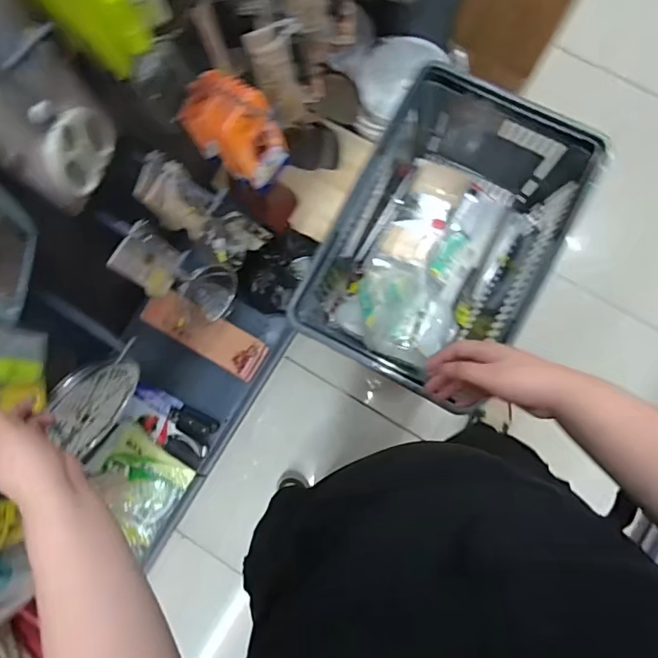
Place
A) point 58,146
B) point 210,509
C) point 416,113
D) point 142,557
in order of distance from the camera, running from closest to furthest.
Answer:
point 58,146, point 416,113, point 142,557, point 210,509

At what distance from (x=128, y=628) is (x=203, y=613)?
3.847 ft

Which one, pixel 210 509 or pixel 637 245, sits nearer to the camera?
pixel 210 509

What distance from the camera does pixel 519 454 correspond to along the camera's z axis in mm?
769

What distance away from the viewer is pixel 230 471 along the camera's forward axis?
1454mm

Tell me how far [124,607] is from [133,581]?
24mm

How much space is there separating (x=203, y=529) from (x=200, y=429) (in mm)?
364

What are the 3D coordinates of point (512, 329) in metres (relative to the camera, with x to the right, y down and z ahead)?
(0.271, 0.006, 0.762)

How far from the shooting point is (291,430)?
1468 mm

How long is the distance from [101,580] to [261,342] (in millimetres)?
917

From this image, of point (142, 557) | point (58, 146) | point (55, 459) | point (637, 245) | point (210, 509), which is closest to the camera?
point (55, 459)

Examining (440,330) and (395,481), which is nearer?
(395,481)

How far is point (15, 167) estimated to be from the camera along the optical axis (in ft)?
1.61

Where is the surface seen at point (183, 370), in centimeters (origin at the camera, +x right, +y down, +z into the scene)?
(-40.0, 12.0, 132.8)

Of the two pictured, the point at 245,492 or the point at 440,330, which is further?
the point at 245,492

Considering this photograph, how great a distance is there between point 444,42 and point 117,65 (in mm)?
1050

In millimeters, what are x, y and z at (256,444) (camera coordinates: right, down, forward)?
(-224, 355, 1470)

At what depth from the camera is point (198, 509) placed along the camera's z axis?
4.687ft

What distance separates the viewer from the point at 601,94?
5.424ft

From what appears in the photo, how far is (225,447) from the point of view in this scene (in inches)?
57.65

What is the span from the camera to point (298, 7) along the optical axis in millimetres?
788

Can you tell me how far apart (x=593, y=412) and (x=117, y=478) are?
0.95 meters

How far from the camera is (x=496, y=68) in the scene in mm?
1327
